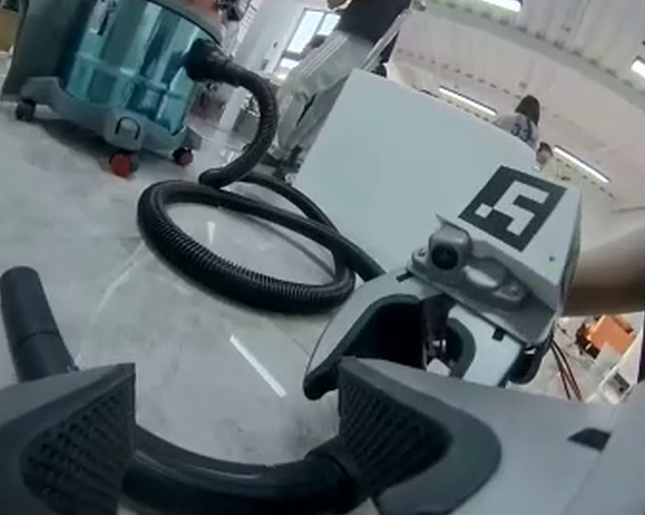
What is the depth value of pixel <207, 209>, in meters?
Approx. 0.489 meters.

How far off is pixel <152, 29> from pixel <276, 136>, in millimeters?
Approx. 1226 millimeters.

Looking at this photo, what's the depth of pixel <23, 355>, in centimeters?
Approx. 10.5 centimeters.

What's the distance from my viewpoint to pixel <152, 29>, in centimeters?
Approx. 35.5 centimeters.

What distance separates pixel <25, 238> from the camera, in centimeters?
Approx. 18.5 centimeters.

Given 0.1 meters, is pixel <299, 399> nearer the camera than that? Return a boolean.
False

